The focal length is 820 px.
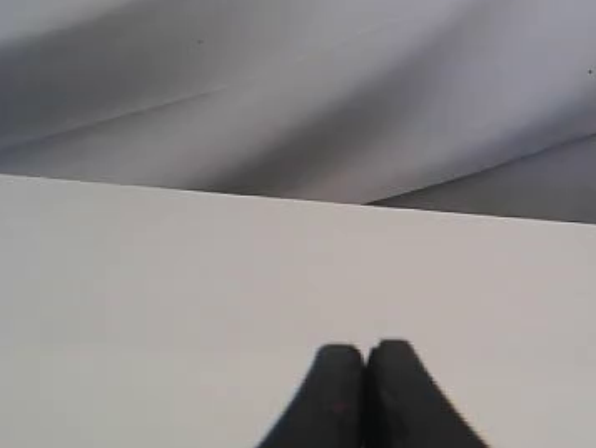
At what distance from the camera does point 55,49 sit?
37.24 inches

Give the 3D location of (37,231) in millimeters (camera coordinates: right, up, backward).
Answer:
(-202, -6, -659)

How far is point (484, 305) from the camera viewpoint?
56.3cm

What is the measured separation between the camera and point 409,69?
0.91 metres

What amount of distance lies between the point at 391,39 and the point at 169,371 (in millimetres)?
529

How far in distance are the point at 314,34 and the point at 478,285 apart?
417 mm

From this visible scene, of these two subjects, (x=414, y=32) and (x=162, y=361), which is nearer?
(x=162, y=361)

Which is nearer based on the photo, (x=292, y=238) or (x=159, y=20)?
(x=292, y=238)

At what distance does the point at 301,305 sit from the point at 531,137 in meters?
0.48

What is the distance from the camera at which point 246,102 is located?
3.111 ft

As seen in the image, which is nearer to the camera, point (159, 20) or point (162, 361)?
point (162, 361)

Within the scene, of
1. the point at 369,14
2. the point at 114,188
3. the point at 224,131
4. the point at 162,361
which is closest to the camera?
the point at 162,361

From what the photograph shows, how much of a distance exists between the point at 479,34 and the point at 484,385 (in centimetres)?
50.9

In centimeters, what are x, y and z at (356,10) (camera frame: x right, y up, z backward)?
(6.3, 23.1, -88.6)

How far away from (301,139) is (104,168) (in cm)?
24.5

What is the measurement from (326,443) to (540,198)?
3.061 ft

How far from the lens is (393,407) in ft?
0.31

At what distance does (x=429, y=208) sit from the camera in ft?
3.25

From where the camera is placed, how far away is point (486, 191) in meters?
0.97

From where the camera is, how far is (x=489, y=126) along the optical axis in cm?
92.7

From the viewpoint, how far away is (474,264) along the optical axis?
618 mm

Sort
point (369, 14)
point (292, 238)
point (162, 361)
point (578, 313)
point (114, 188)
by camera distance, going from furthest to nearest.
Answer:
1. point (369, 14)
2. point (114, 188)
3. point (292, 238)
4. point (578, 313)
5. point (162, 361)

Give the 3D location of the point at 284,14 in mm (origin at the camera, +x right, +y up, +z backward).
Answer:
(-14, 229, -898)
